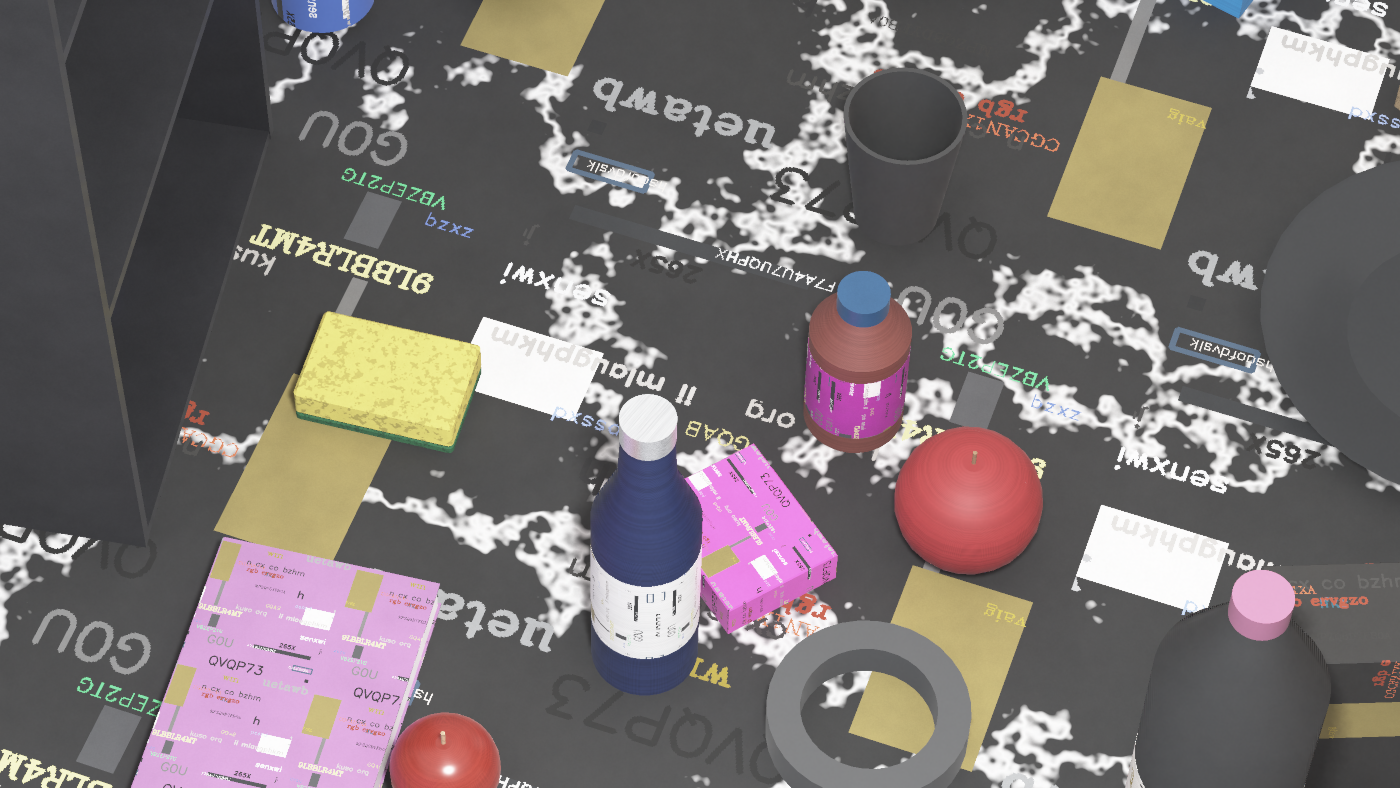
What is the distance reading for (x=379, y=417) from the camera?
7.432 feet

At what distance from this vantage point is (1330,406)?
2292mm

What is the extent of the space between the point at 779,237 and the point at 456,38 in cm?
25.1

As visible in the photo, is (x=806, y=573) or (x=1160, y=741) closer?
(x=1160, y=741)

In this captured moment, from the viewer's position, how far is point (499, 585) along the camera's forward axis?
7.310 ft

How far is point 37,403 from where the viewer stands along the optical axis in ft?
6.998

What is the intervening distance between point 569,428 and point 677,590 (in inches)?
8.32

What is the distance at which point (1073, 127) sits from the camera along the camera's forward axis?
2.424m

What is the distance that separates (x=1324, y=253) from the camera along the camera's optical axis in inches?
92.80

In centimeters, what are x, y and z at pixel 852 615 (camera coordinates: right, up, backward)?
(8.6, -12.5, -222.2)

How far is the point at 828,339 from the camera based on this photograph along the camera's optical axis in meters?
2.218

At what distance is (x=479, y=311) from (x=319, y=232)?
0.373 feet

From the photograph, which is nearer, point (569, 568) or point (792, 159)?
point (569, 568)

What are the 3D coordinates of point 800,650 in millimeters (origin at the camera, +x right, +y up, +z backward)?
(56, -142, -2180)

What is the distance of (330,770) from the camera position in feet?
6.999

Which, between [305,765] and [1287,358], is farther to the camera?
[1287,358]

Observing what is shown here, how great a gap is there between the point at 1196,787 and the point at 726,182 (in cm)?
60.1
